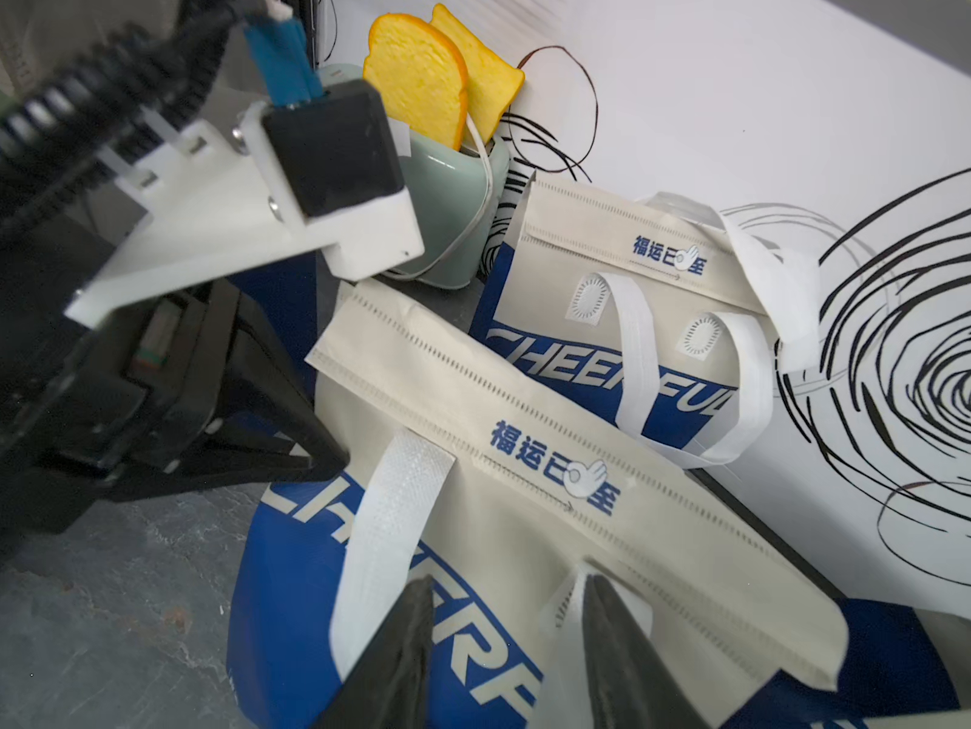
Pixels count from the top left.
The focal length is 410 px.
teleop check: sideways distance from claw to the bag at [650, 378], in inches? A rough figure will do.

right by 3 inches

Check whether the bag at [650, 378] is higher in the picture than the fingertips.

yes

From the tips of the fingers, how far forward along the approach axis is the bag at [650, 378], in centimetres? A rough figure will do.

about 15 centimetres

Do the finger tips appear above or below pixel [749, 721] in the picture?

above

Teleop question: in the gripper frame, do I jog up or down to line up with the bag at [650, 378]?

down

